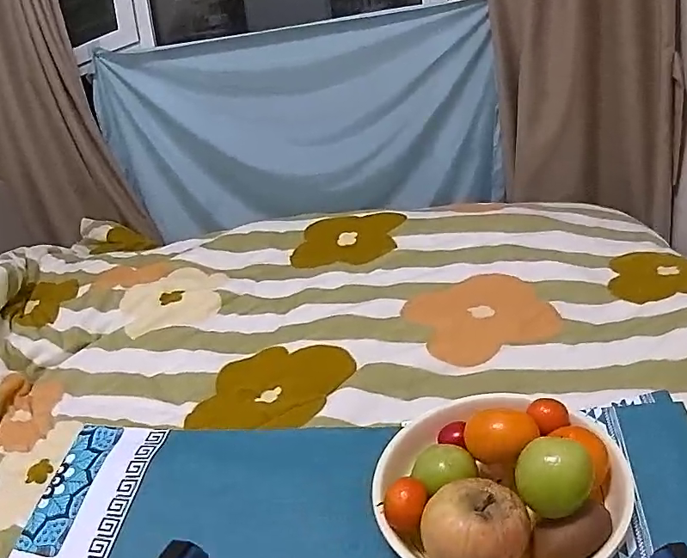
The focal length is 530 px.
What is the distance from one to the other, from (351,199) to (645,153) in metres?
0.94

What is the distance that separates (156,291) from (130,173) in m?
0.73

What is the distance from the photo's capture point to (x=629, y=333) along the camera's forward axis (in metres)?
0.82

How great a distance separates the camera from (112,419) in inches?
35.72

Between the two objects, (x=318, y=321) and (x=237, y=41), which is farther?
(x=237, y=41)

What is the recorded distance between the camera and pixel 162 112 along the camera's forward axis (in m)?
1.67

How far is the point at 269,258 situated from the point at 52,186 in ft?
3.33

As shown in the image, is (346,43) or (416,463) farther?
(346,43)

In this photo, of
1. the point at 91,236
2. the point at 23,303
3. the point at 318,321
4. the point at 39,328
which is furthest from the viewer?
the point at 91,236

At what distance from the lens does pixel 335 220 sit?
1419mm

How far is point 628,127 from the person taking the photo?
1.35 meters

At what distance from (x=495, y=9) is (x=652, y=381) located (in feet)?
3.63

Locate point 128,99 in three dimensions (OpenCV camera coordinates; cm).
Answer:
(-74.4, -64.7, 164.8)

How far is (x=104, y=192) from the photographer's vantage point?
173.8 cm

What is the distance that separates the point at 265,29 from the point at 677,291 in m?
1.39

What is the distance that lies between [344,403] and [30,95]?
1.61 meters

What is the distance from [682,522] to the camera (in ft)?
1.03

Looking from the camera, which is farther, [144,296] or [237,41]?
[237,41]

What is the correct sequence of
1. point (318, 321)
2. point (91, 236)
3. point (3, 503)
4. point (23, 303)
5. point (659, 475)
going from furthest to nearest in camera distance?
1. point (91, 236)
2. point (23, 303)
3. point (318, 321)
4. point (3, 503)
5. point (659, 475)

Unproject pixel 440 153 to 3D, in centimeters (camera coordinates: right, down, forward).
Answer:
(29.6, -41.1, 164.9)

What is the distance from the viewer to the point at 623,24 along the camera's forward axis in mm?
1214

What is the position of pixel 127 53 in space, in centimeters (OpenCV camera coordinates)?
(-73.9, -79.2, 157.5)

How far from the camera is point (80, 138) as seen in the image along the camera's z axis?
160.8cm
